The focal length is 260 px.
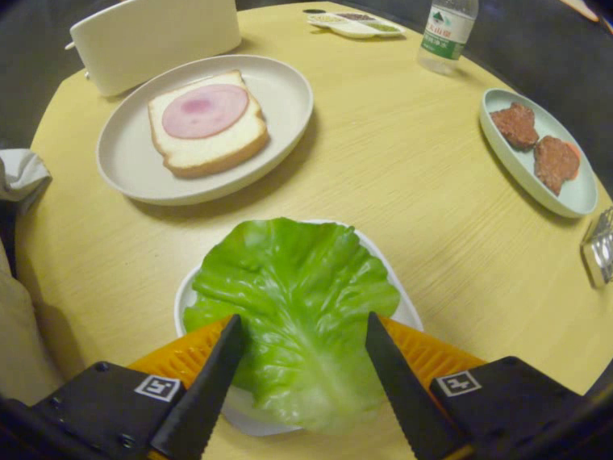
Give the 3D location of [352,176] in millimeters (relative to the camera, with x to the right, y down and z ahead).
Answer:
(37, -49, 205)

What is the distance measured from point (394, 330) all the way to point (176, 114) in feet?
0.825

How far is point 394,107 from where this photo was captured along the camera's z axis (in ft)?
0.790

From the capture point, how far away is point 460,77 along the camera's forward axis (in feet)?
0.926

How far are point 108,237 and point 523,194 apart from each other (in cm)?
39.6

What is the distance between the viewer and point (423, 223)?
0.618 ft

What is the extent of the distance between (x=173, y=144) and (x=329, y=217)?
145mm

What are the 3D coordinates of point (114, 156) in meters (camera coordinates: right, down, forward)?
(-0.179, -0.075, 0.189)

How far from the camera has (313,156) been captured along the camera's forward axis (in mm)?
214

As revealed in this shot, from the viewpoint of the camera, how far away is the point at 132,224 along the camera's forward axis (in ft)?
0.610

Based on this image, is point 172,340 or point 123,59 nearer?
point 172,340

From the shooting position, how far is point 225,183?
0.163 meters

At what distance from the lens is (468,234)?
0.185 m

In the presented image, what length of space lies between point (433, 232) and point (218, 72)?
283 millimetres

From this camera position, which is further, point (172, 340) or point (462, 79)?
point (462, 79)

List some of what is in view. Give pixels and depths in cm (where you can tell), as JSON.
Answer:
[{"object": "white tray", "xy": [408, 310], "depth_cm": 15.6}, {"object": "light-blue dish", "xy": [573, 197]}]

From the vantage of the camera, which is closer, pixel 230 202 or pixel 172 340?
pixel 172 340

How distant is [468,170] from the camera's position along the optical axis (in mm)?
210
